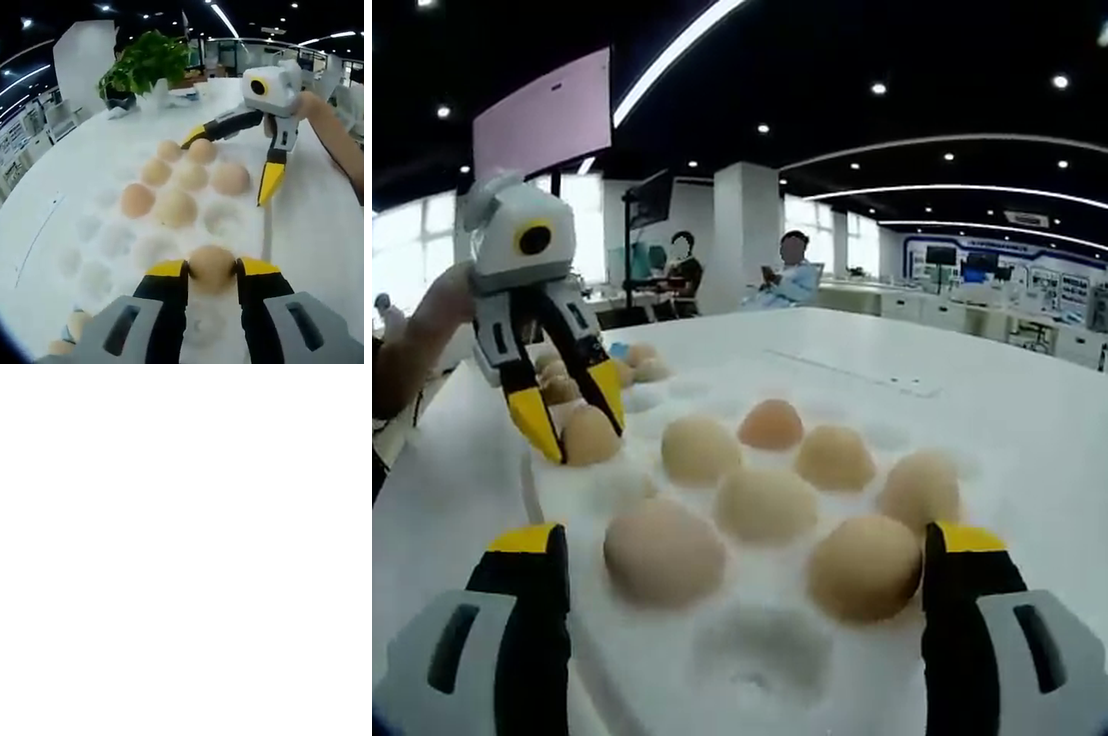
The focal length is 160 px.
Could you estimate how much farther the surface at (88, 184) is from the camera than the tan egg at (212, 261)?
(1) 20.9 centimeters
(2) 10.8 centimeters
1
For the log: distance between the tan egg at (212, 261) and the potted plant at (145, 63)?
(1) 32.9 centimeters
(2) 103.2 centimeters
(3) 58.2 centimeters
3
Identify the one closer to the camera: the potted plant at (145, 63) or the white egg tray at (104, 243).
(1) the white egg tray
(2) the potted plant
1
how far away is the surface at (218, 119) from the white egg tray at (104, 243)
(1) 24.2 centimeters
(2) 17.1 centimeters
1
